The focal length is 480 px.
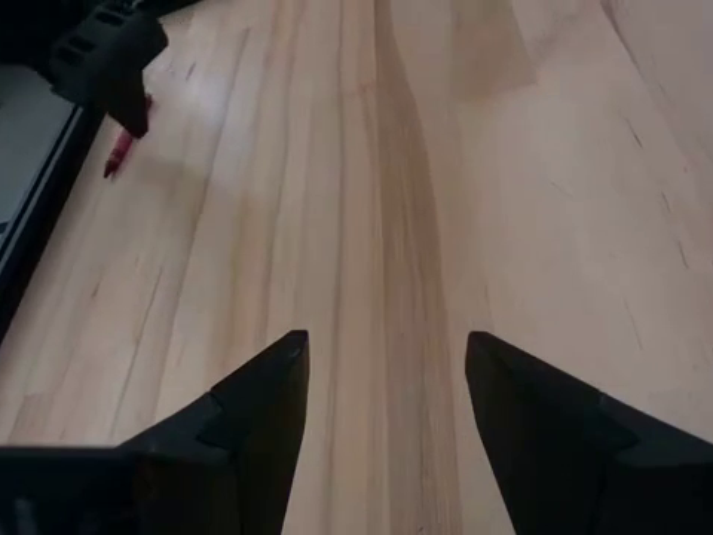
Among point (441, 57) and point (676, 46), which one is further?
point (441, 57)

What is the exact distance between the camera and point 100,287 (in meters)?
0.291

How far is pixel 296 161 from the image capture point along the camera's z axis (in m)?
0.298

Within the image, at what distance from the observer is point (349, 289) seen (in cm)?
23.1

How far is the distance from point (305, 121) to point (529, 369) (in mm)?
269

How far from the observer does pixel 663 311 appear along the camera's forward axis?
0.180 meters

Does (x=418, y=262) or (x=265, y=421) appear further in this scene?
(x=418, y=262)

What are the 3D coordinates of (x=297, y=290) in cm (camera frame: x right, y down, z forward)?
(-2.9, 1.2, 24.1)

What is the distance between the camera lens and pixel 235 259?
10.55 inches

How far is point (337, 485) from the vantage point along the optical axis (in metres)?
0.182

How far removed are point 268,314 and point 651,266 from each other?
0.169m

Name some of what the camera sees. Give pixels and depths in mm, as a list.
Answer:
- small red stick (118, 153): 372 mm

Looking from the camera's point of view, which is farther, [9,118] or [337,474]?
[9,118]

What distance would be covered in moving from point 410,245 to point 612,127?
0.375 feet

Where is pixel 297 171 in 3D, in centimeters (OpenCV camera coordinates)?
(-3.6, -5.8, 29.2)

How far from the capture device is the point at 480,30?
0.311 meters

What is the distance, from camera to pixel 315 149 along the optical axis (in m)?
0.299

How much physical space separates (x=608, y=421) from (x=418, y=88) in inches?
10.58
